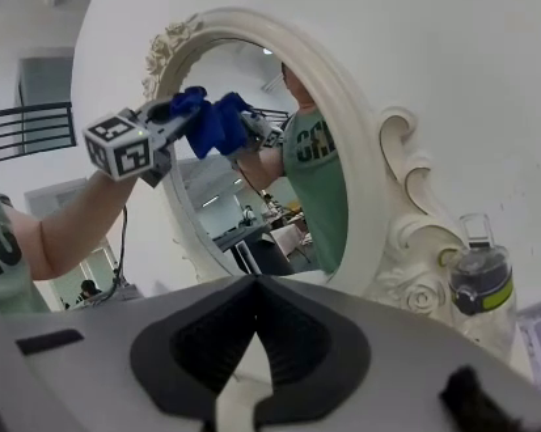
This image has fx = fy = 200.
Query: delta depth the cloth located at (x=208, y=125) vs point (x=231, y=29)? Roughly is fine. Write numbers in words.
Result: four inches
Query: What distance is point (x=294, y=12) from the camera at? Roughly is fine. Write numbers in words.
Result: seven inches
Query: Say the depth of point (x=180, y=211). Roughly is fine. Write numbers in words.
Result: twenty inches
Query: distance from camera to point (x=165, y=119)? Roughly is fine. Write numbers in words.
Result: eleven inches
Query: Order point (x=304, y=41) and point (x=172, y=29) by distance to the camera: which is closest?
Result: point (x=304, y=41)
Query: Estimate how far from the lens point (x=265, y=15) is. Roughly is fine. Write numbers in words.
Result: seven inches
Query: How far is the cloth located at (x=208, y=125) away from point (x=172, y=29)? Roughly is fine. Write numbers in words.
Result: nine inches
